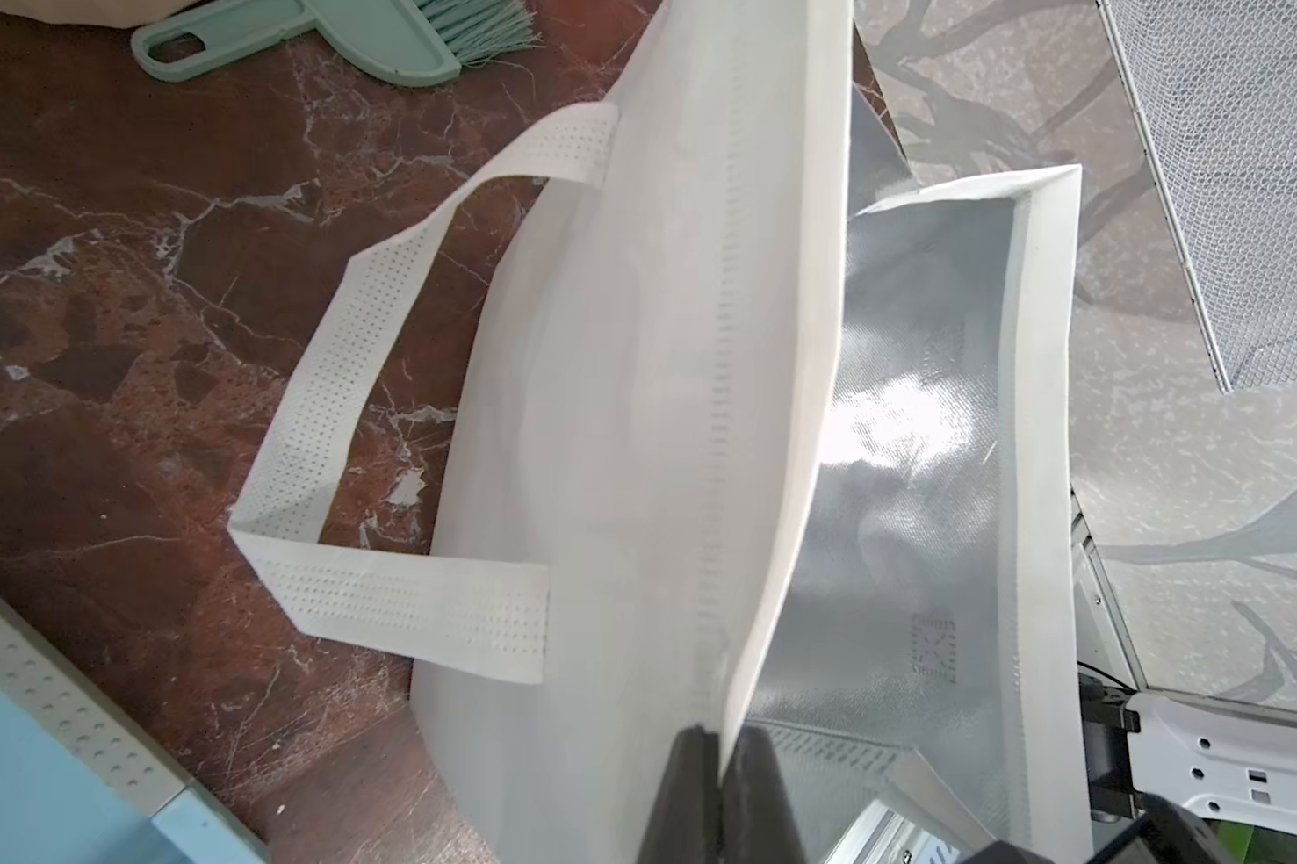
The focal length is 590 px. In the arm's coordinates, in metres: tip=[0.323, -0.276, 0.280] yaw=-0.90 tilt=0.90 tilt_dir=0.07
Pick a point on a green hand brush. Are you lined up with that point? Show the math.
Green hand brush: pixel (356, 3)
Spot straight below the gripper: (671, 737)
Error right in the image ~ -0.072 m
Error up in the image ~ 0.316 m
Image right, in the arm's axes = (cos(yaw), sin(yaw)) = (cos(-0.90), sin(-0.90)) = (0.622, -0.783)
Image up, in the arm's axes = (-sin(yaw), cos(yaw)) = (0.783, 0.622)
Move = error right * image right + error up * image up = -0.072 * (0.622, -0.783) + 0.316 * (0.783, 0.622) = (0.203, 0.253) m
Target = tip + move = (0.323, -0.276) + (0.203, 0.253) = (0.526, -0.023) m
Length of the move = sqrt(0.203**2 + 0.253**2) = 0.324 m
Lined up (within 0.02 m)? 0.324 >= 0.02, so no
